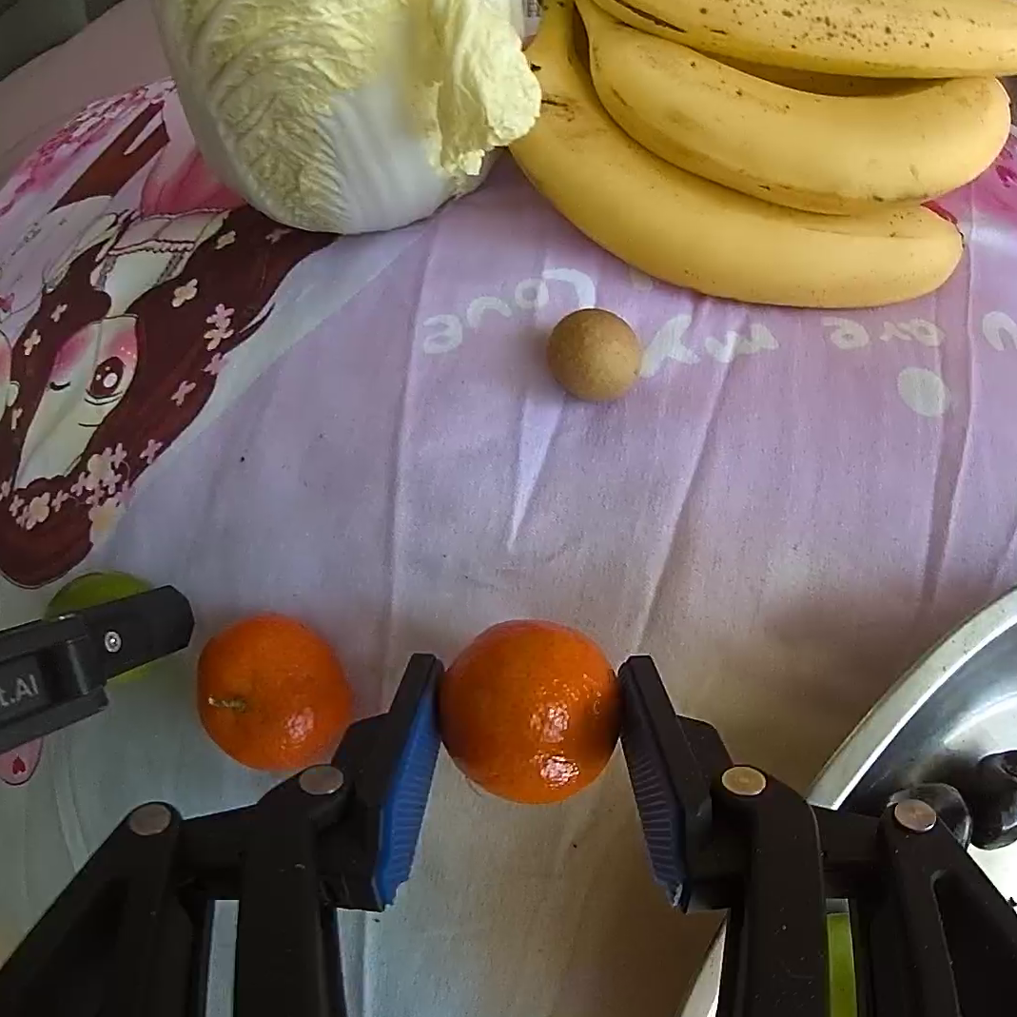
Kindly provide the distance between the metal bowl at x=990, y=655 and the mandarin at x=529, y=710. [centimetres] 11.0 cm
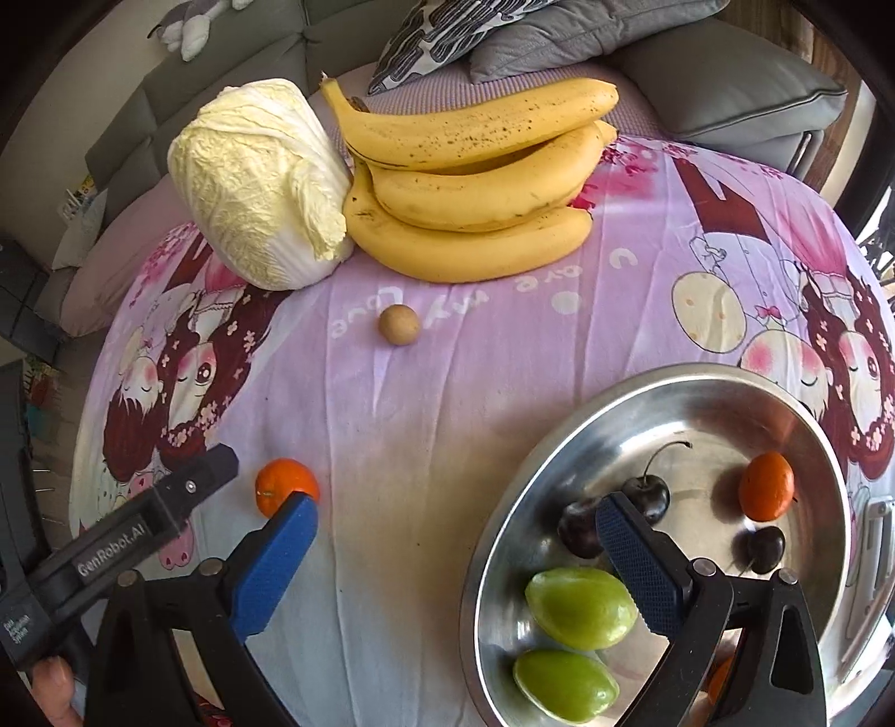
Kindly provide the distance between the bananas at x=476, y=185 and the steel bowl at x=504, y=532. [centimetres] 18.3 cm
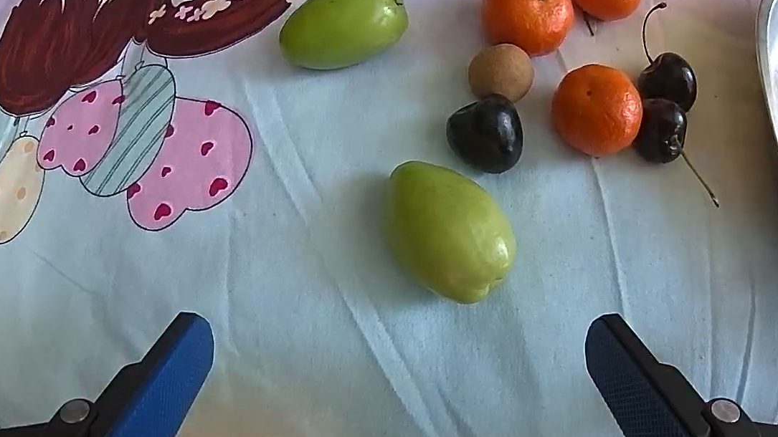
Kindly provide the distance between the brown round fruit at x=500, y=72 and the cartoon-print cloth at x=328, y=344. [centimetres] 12.2 cm
